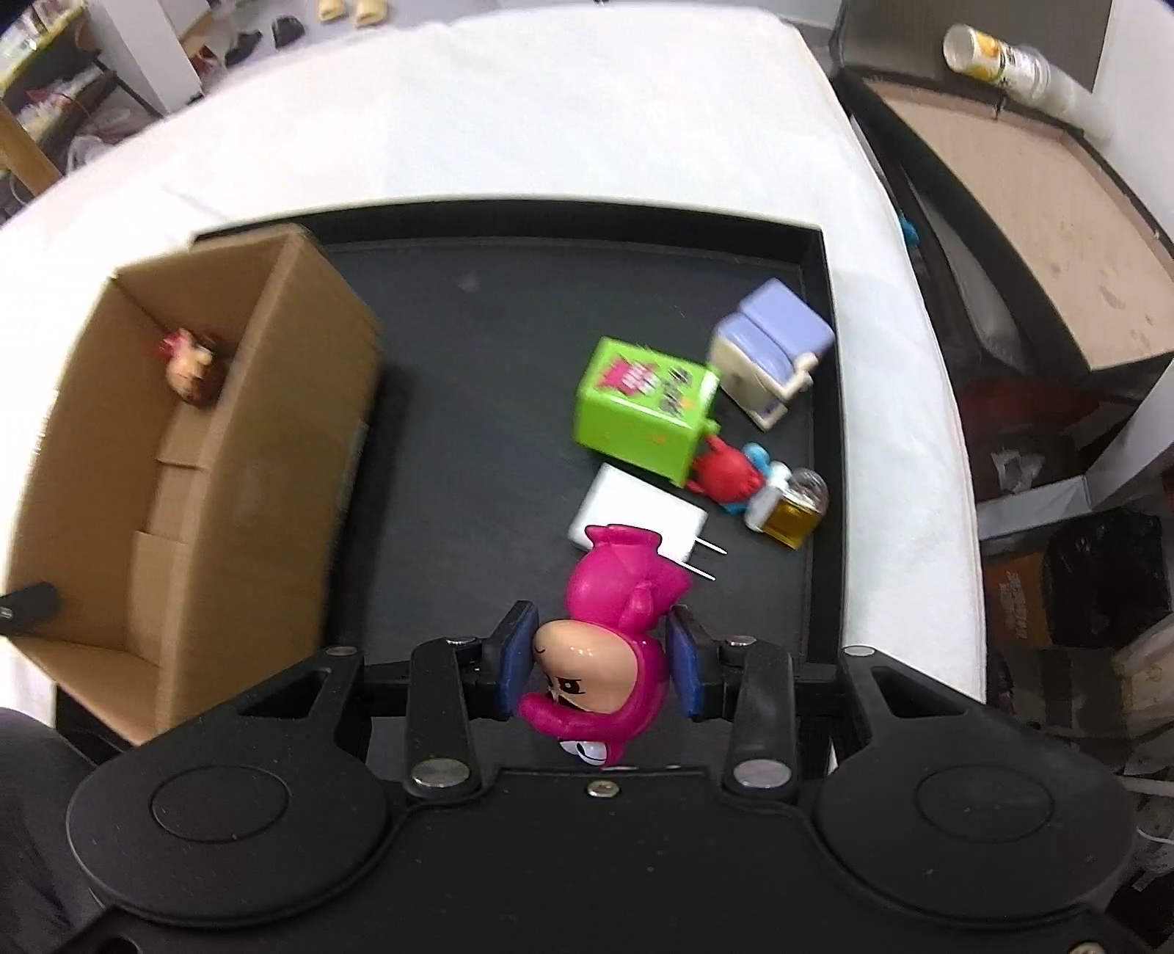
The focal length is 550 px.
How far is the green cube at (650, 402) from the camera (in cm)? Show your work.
Physical size ≈ 4.5 cm
Edge pixels: (625, 461), (671, 356)
Size in the image = √((671 − 625)² + (461 − 356)²) = 115 px
Depth = focal length × physical size ÷ size in the image = 550 × 4.5 ÷ 115 = 21.5 cm
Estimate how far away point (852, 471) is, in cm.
23.2
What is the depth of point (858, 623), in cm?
21.2
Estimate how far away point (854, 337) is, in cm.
25.5
